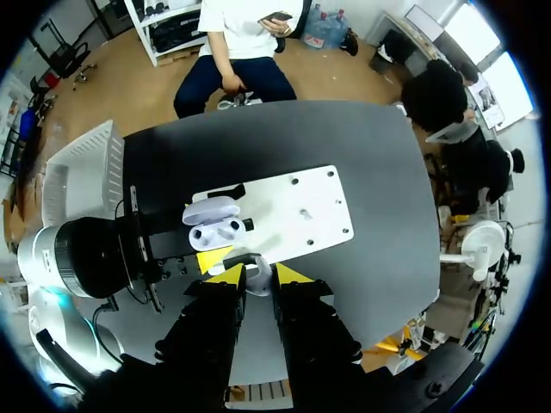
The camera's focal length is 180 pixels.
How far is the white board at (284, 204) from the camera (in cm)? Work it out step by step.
Actual size ≈ 15.9 cm
Opposite edges: (278, 175), (295, 256)
Size in the image = √((295 - 278)² + (256 - 175)²) = 83 px
Distance = focal length · actual size / size in the image = 180 · 15.9 / 83 = 34.5 cm
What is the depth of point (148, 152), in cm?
34.2
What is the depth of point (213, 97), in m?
1.208
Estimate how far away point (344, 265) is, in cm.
34.2
